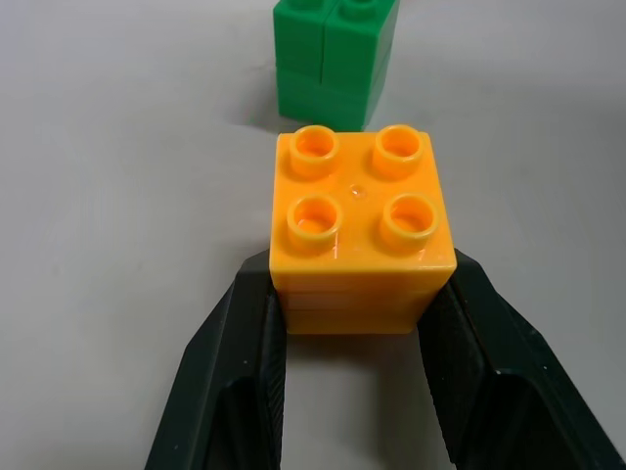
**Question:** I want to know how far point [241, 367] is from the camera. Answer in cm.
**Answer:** 6.0 centimetres.

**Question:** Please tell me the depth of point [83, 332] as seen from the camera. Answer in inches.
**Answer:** 4.0 inches.

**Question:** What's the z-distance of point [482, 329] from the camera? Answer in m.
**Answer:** 0.065 metres.

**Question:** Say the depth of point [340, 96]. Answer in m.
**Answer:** 0.124 metres.

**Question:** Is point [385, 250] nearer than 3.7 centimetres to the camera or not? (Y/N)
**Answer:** N.

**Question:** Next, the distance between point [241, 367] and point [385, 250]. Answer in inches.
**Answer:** 1.3 inches.

